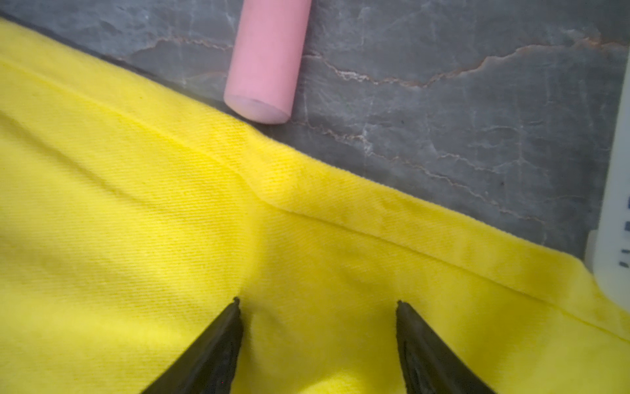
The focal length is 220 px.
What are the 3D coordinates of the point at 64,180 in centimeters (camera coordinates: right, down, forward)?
(-10.1, -0.5, 8.9)

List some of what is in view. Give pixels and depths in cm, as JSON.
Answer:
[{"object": "pink handle", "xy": [266, 61], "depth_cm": 8.1}]

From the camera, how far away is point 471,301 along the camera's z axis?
0.325 ft

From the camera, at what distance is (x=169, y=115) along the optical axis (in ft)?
0.30

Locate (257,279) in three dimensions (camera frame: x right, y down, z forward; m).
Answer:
(-0.024, 0.034, 0.094)

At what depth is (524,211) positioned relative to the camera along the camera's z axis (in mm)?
104

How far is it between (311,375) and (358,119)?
10.7cm

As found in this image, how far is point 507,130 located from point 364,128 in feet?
0.23

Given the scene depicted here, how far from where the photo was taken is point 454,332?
9.8 cm

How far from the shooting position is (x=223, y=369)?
8.3cm

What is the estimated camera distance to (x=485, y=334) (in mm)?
98

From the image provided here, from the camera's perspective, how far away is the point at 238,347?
9.4 cm

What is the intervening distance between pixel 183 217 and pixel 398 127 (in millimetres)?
102

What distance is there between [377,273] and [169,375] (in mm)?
79

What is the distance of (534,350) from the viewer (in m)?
0.10
